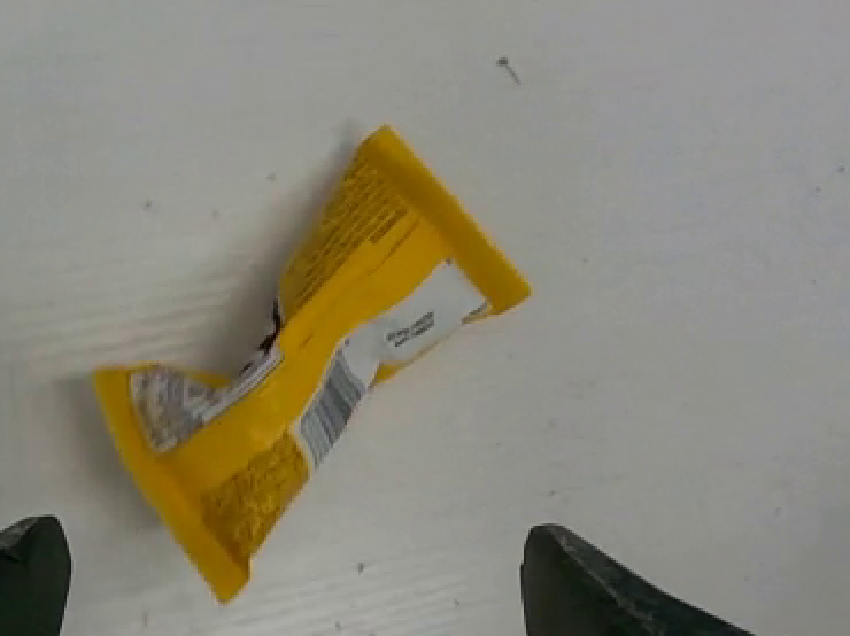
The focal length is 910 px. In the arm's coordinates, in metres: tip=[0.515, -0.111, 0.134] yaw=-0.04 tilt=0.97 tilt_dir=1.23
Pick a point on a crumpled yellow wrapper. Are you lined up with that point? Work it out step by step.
Crumpled yellow wrapper: at (306, 354)
Spot straight below the gripper: (176, 515)
Error right in the picture ~ 0.031 m
Error up in the picture ~ 0.040 m
Picture right, in the arm's axes = (cos(yaw), sin(yaw)) = (cos(-0.04), sin(-0.04)) = (0.999, -0.040)
Picture up, in the arm's axes = (-sin(yaw), cos(yaw)) = (0.040, 0.999)
Move = error right * picture right + error up * picture up = 0.031 * (0.999, -0.040) + 0.040 * (0.040, 0.999) = (0.033, 0.039) m
Target = tip + move = (0.515, -0.111) + (0.033, 0.039) = (0.548, -0.072) m
Distance to move = sqrt(0.033**2 + 0.039**2) = 0.051 m
Lined up (within 0.02 m)? 0.051 >= 0.02, so no
